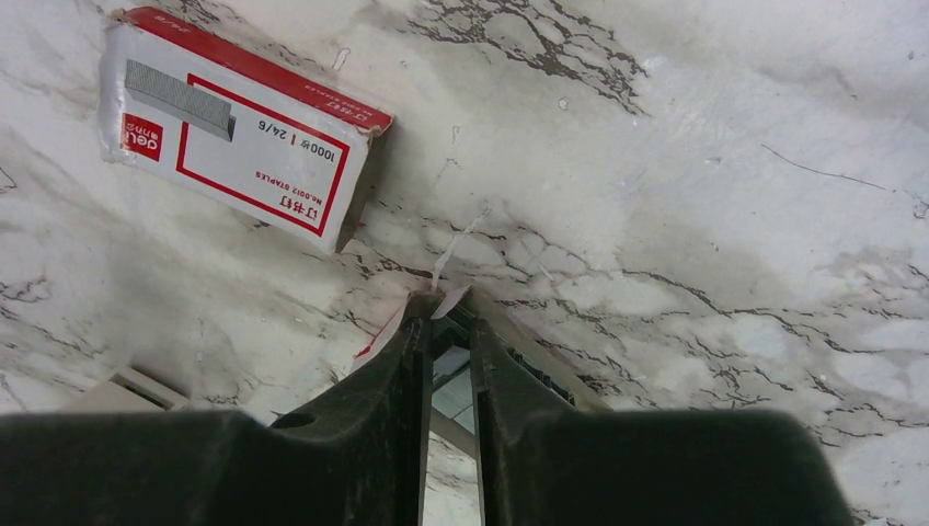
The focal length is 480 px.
Prompt: Identify whether the cardboard box at pixel (214, 119) is left or right of the gripper in the image.
Response: Left

